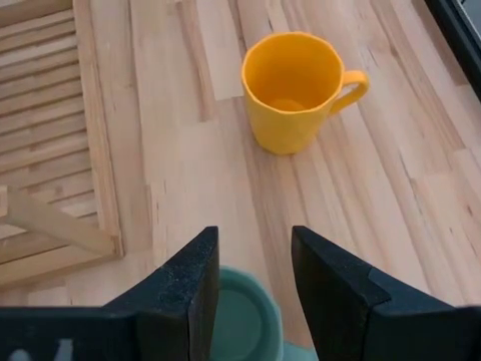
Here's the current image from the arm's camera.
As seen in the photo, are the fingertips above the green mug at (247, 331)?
yes

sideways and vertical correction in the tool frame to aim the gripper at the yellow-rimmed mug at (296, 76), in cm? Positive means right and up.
(6.1, 4.0)

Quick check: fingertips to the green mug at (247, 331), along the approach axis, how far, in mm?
133

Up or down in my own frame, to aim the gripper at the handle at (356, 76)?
up

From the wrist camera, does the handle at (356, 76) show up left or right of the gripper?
right

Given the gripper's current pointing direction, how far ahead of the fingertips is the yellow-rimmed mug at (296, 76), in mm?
262

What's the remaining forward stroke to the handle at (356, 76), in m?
0.214

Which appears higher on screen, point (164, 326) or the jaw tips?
the jaw tips

